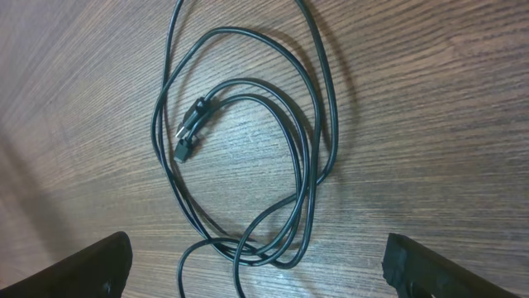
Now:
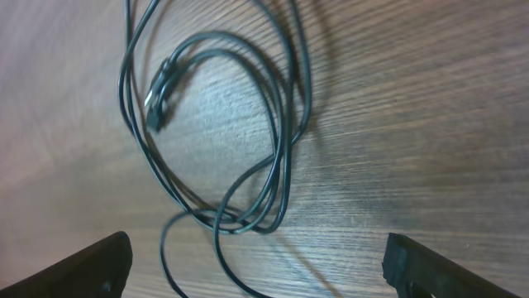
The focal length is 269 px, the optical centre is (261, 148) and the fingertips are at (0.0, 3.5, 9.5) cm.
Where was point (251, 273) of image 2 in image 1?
out of view
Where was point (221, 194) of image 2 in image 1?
[241, 226]
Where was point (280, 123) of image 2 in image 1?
[305, 166]
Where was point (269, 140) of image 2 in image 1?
[293, 180]
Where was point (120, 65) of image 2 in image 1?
[155, 98]
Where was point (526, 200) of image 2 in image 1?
out of view
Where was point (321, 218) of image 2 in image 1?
[339, 257]
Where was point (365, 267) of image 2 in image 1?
out of view
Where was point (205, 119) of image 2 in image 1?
[231, 154]
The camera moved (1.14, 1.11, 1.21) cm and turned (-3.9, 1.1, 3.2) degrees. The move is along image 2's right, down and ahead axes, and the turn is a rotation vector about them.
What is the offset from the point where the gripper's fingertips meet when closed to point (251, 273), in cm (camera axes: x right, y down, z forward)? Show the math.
Same point in image 1: out of view, so can't triangulate
Depth by eye: about 17.6 cm
Right of the camera = (x - centre x) * depth / focal length = (251 - 261) * 17.6 / 269 = -0.7 cm
Down from the camera = (y - centre y) * depth / focal length = (273 - 148) * 17.6 / 269 = 8.2 cm
From the fingertips = (right, down, depth) - fingertips = (-0.7, 8.2, 17.6) - (0.0, 3.5, 9.5) = (-0.7, 4.7, 8.1) cm
Between the fingers? no
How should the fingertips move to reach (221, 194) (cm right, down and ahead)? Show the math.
Same point in image 1: (241, 226)
Lens distortion: small
With the camera's turn undone = (241, 226) rotated by (3.9, -1.1, -3.2) degrees = (240, 208)
Parallax in x = 240 - 221 = 19 px
Pixels from centre = 240 - 261 = -21 px
Depth = (focal length * move right - pixels from centre * move ahead) / parallax = (269 * 1.14 - (-21) * 1.21) / 19 = (306.66 - (-25.41)) / 19 = 332.07 / 19 = 17.5 cm
Right of the camera = (x - centre x) * depth / focal length = (221 - 261) * 17.5 / 269 = -2.6 cm
Down from the camera = (y - centre y) * depth / focal length = (194 - 148) * 17.5 / 269 = 3.0 cm
From the fingertips = (right, down, depth) - fingertips = (-2.6, 3.0, 17.5) - (0.0, 3.5, 9.5) = (-2.6, -0.5, 8.0) cm
Between the fingers? no
